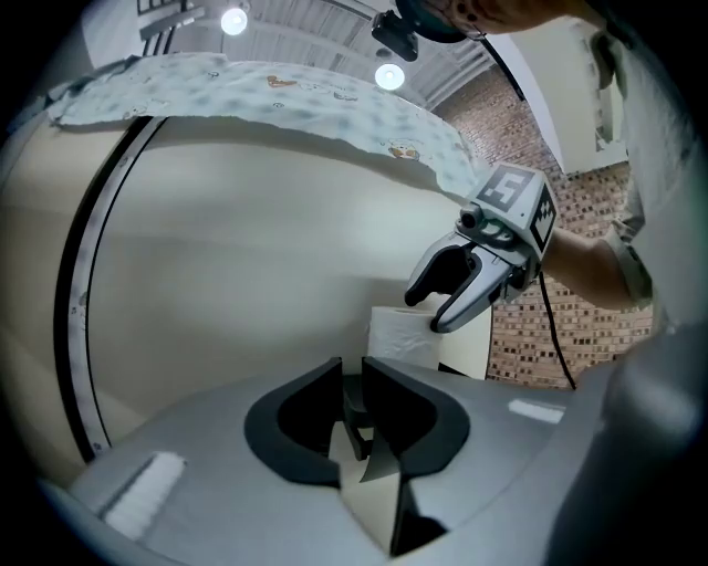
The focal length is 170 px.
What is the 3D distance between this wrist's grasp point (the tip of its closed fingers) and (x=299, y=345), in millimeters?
135

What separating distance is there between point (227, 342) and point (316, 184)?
0.27 meters

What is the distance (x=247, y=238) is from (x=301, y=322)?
141mm

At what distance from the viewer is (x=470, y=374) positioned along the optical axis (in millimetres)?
307

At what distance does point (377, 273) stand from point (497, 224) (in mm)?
173

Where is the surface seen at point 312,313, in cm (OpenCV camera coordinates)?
(-5.8, 4.6, 22.2)

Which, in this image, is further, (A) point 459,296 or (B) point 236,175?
(B) point 236,175

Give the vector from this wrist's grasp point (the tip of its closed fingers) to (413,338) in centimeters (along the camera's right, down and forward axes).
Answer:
(5.3, 0.8, 5.4)

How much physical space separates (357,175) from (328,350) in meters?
0.30

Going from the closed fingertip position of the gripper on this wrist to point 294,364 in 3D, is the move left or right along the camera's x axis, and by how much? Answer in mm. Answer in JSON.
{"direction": "left", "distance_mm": 89}

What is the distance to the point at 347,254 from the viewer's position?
0.25 m

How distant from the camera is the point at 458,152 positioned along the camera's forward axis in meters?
0.39

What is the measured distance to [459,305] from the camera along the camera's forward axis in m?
0.15

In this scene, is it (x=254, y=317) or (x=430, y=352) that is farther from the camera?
(x=254, y=317)

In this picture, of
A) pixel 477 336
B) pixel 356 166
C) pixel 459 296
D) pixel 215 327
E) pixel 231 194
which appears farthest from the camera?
pixel 477 336

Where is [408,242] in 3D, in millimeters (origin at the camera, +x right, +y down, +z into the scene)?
(97, -68, 290)

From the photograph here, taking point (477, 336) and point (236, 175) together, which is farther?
point (477, 336)

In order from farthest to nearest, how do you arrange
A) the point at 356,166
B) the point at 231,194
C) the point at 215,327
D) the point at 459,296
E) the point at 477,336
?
the point at 477,336
the point at 356,166
the point at 231,194
the point at 215,327
the point at 459,296

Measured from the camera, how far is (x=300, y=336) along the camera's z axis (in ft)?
0.70

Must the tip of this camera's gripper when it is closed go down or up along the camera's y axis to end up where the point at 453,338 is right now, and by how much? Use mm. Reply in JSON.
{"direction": "down", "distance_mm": 65}

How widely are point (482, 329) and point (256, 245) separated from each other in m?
0.49

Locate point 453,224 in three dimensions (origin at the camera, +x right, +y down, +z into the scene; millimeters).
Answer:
(225, -127, 341)

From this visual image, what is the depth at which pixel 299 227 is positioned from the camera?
23.2cm

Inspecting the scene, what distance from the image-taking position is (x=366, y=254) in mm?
260

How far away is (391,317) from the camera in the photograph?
171 millimetres

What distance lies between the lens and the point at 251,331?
19.4cm

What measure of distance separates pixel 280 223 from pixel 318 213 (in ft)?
0.19
